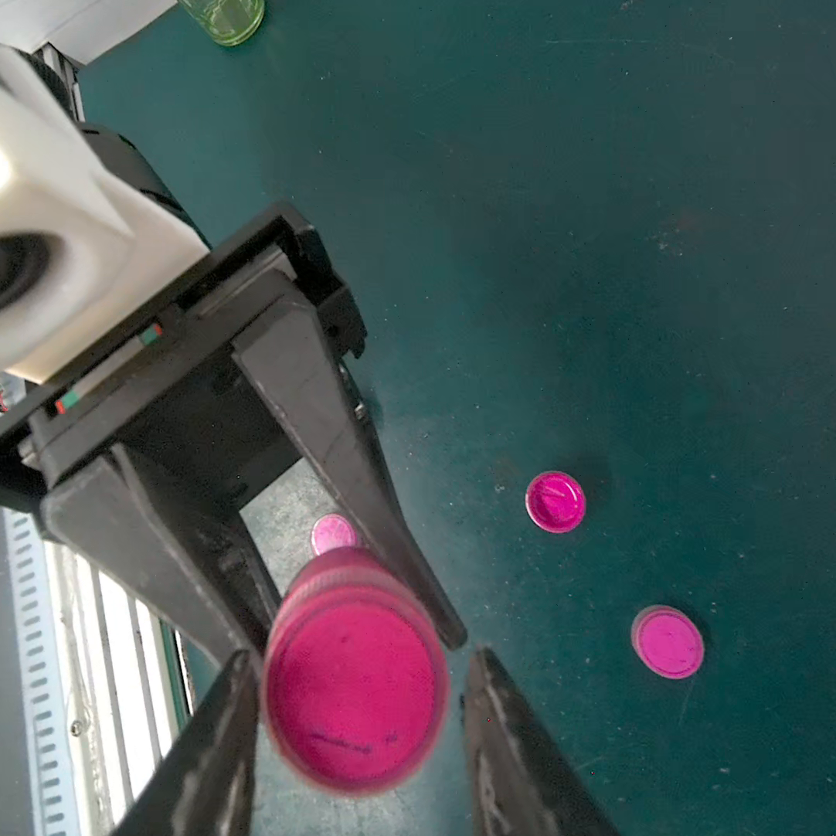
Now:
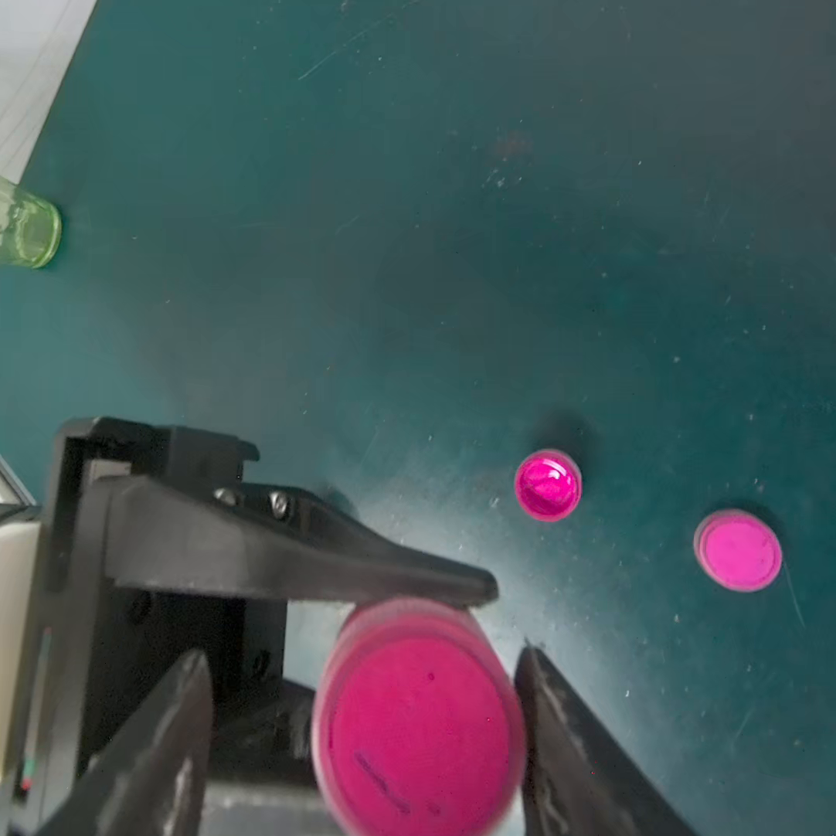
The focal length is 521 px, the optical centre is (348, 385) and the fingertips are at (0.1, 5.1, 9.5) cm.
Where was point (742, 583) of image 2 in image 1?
[656, 666]
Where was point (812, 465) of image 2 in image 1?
[763, 619]
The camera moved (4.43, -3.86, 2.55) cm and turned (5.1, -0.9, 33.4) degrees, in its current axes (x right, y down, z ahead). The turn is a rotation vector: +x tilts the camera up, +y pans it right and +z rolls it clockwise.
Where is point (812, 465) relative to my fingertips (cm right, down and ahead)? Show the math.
In image 1: (763, 619)
Lens distortion: small, but non-square pixels can throw off triangulation
Estimated depth ≈ 24.8 cm
Right of the camera ≈ 22.1 cm
Down from the camera ≈ 3.6 cm
Offset = (right, down, depth) − fingertips = (22.1, 3.6, 24.8) − (0.1, 5.1, 9.5) = (22.0, -1.5, 15.3) cm
Would the fingertips close on that exact spot? no
